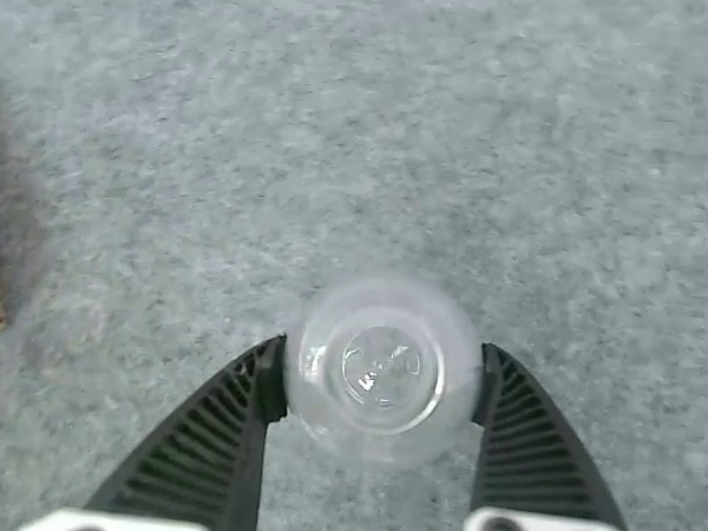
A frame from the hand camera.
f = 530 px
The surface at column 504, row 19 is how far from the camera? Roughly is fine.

Around 11 inches

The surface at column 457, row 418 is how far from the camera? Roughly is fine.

Around 5 inches

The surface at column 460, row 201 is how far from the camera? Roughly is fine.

Around 10 inches

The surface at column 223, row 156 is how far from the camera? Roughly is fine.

Around 10 inches

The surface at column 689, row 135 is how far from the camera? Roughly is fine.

Around 10 inches

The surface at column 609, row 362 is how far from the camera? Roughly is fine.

Around 9 inches

